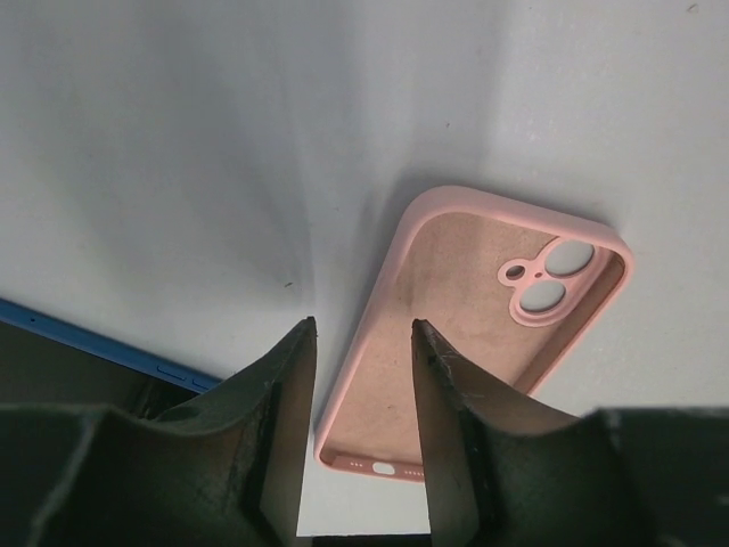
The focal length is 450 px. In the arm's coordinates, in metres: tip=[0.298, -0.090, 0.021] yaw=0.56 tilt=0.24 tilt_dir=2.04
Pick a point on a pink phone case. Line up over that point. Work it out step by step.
Pink phone case: at (469, 250)
Spot straight below the gripper: (362, 311)
Gap right in the picture: about 0.035 m
Gap up in the picture: about 0.024 m
Picture right, in the arm's axes = (cos(yaw), sin(yaw)) = (cos(0.56), sin(0.56)) = (0.847, 0.531)
Picture up, in the arm's axes = (-sin(yaw), cos(yaw)) = (-0.531, 0.847)
Move = gap right * picture right + gap up * picture up = 0.035 * (0.847, 0.531) + 0.024 * (-0.531, 0.847) = (0.017, 0.039) m
New position = tip + move = (0.298, -0.090) + (0.017, 0.039) = (0.315, -0.051) m
Length of the move = sqrt(0.017^2 + 0.039^2) = 0.043 m
Lined up to begin with (within 0.02 m)? 0.043 >= 0.02, so no
